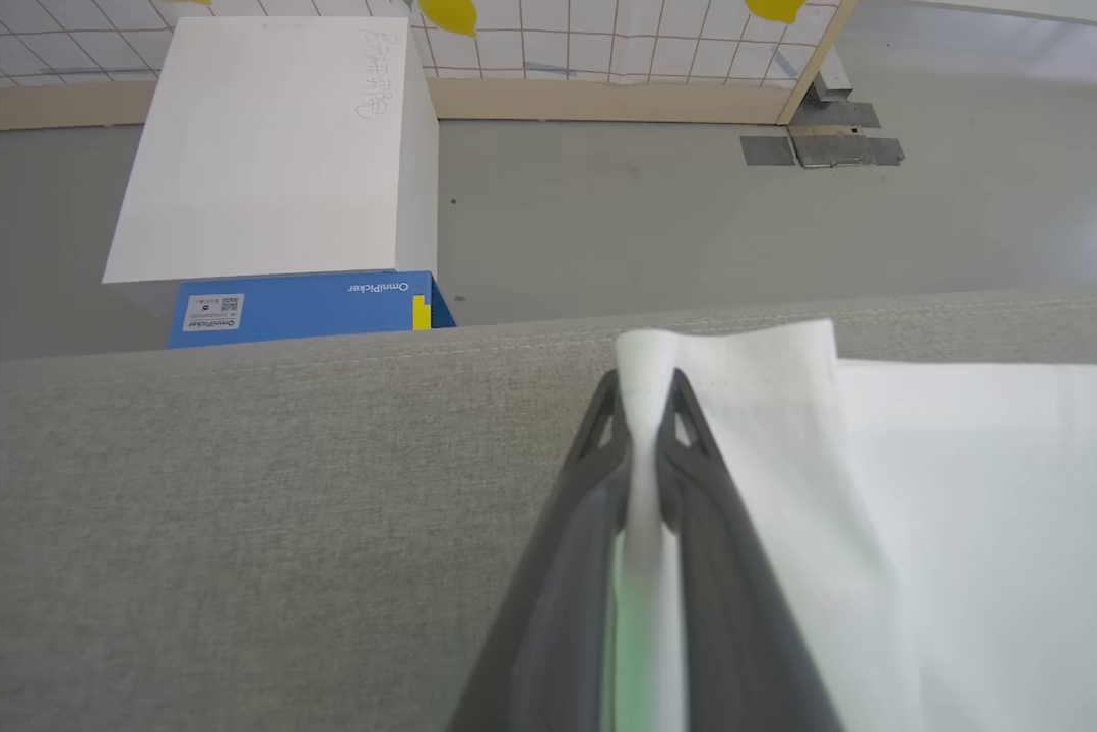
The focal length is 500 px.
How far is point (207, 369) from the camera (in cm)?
15.8
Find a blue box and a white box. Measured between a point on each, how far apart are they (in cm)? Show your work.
Blue box: at (263, 308), depth: about 37.0 cm
White box: at (281, 186), depth: about 40.3 cm
Gap in the image plane: about 10.2 cm
Depth gap = 40.3 - 37.0 = 3.3 cm
Total distance = sqrt(gap in the image plane^2 + depth gap^2) = sqrt(10.2^2 + 3.3^2) = 10.7 cm
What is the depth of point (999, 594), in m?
0.154
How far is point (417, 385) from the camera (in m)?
0.162
